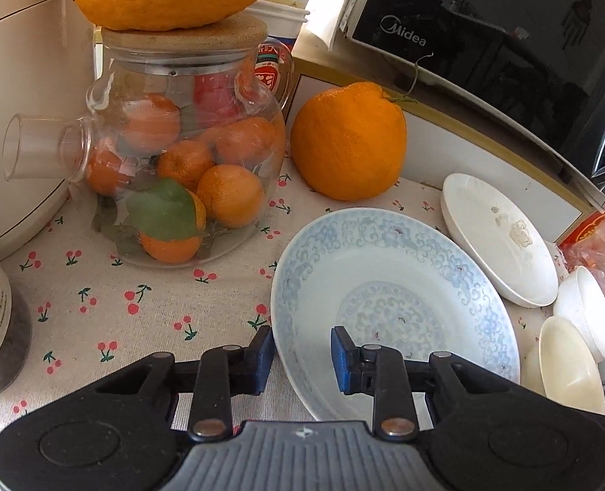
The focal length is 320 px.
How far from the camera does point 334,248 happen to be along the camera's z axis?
0.20 metres

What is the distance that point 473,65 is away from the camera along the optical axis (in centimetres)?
20.5

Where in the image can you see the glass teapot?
(186, 161)

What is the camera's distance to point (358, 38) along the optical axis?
0.657 feet

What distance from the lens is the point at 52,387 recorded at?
10.7 cm

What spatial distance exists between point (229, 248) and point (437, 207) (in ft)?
0.72

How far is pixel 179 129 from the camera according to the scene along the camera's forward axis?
13.7 cm

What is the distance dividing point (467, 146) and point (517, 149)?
0.08 metres

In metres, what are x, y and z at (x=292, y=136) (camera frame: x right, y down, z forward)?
(-0.008, -0.088, 0.246)

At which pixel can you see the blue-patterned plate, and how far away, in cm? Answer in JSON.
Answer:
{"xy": [391, 311], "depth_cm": 19.9}

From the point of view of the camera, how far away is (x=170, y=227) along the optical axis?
14.8cm

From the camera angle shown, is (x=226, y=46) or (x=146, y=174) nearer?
(x=226, y=46)

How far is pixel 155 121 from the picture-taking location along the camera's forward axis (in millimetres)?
127

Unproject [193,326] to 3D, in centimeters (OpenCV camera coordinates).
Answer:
(-5.6, 4.1, 15.3)

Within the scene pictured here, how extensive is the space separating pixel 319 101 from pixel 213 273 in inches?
5.72

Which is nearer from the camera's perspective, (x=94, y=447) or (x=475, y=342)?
(x=94, y=447)

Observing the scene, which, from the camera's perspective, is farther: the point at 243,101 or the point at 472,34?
the point at 472,34

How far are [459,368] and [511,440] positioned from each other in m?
0.04

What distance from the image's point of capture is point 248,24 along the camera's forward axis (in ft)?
0.40
